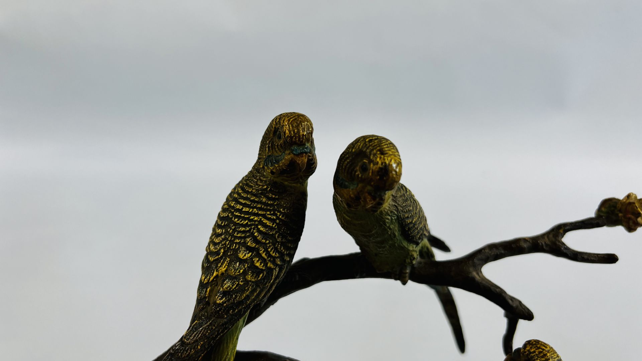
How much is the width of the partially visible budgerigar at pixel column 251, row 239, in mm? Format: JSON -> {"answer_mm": 29}
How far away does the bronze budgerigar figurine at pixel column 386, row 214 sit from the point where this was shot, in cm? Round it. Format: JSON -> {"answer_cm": 18}
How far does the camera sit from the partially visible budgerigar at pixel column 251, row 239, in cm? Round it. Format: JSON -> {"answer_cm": 18}
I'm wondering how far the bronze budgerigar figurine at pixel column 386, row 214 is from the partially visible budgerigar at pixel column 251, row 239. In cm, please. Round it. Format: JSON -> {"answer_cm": 5}
